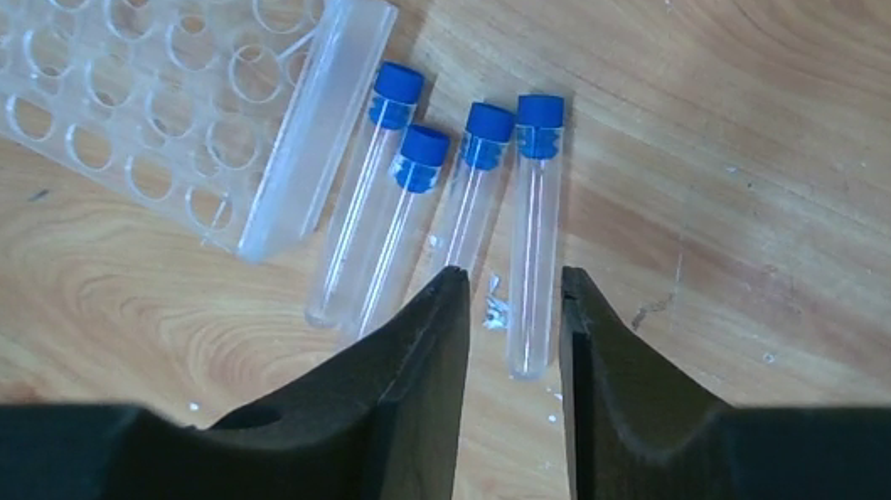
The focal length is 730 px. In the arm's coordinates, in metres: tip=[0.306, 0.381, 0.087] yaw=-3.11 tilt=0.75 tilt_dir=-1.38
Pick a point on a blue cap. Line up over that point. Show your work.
Blue cap: at (541, 108)
Where the gripper would land: (556, 229)
Gap right in the image ≈ -0.003 m
Gap up in the image ≈ 0.035 m
Image right, in the arm's axes = (cos(yaw), sin(yaw)) = (cos(-3.11), sin(-3.11)) = (-1.000, -0.032)
Image up, in the arm's axes = (-sin(yaw), cos(yaw)) = (0.032, -1.000)
Move = gap right × image right + gap up × image up = -0.003 × (-1.000, -0.032) + 0.035 × (0.032, -1.000) = (0.004, -0.035) m
Goal = tip + move = (0.306, 0.381) + (0.004, -0.035) = (0.310, 0.346) m
Length of the move = √(0.004² + (-0.035)²) = 0.035 m
Lined up to begin with (within 0.02 m)? 0.035 ≥ 0.02, so no
